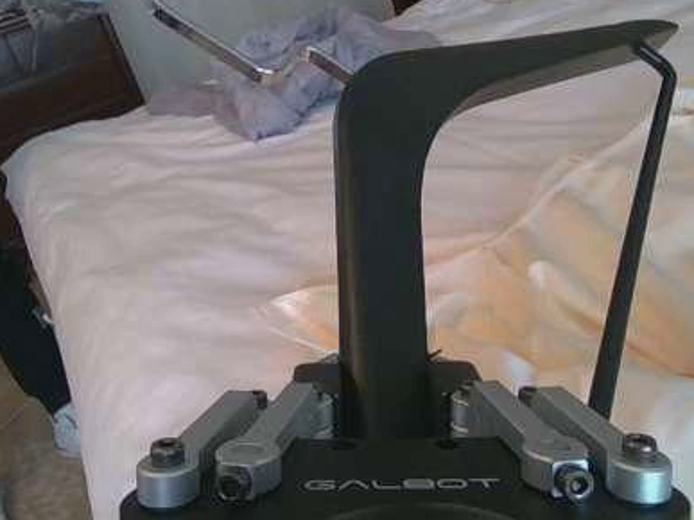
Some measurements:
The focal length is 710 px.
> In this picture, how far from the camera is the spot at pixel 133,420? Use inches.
Somewhere near 18.7 inches.
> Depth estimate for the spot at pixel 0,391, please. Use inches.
Estimated at 76.0 inches.
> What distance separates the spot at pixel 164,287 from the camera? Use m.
The spot at pixel 164,287 sits about 0.619 meters away.
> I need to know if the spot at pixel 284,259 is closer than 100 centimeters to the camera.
yes
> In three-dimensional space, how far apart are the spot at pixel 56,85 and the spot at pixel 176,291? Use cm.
The distance is about 244.7 centimeters.
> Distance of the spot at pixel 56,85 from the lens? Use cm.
Roughly 272.3 centimeters.
